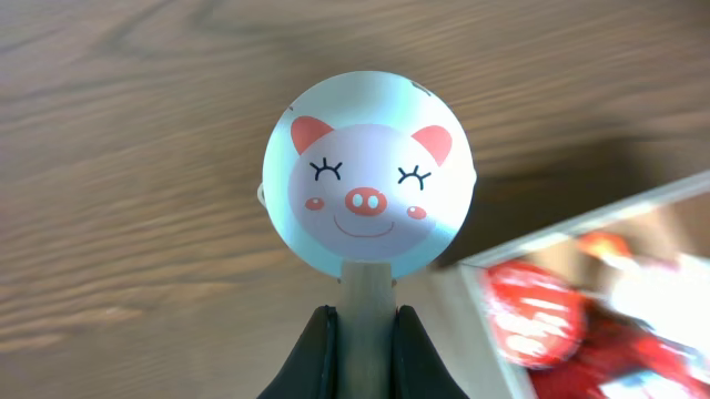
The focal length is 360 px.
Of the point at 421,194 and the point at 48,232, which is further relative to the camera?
the point at 48,232

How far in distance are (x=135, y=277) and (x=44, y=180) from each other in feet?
0.412

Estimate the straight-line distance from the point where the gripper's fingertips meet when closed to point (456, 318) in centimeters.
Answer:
19.0

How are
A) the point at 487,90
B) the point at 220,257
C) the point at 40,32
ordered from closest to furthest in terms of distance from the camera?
1. the point at 220,257
2. the point at 487,90
3. the point at 40,32

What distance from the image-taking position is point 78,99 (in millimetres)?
326

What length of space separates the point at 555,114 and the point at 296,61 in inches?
8.98

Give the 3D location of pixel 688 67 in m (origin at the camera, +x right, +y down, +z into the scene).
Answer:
(0.282, -0.114, 0.305)

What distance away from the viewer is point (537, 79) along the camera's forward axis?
30.9 cm

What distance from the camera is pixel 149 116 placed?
1.041 ft

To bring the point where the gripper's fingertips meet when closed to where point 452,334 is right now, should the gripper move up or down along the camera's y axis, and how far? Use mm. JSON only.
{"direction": "down", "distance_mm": 63}

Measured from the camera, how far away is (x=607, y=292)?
245 millimetres

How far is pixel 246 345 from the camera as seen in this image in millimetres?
265

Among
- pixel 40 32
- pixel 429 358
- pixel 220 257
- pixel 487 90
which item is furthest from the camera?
pixel 40 32

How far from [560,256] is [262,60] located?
298 mm

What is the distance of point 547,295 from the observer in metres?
0.216

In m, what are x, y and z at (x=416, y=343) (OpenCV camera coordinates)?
(0.012, 0.029, 0.073)

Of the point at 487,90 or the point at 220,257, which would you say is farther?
the point at 487,90

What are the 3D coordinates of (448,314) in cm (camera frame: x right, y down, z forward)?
(6.6, 8.4, 26.4)

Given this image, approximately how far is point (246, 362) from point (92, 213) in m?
0.180

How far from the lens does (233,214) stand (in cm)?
29.1

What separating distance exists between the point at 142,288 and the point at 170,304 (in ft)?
0.087

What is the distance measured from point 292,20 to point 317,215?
30.9 cm

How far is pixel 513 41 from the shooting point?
1.045ft

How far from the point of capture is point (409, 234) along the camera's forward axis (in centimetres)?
8.2

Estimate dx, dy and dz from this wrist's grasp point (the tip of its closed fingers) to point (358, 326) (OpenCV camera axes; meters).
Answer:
(0.001, -0.006, -0.016)

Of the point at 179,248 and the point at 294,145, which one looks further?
the point at 179,248

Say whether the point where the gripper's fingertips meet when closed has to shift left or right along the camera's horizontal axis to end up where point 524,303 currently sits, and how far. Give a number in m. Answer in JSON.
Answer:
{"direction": "right", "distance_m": 0.101}
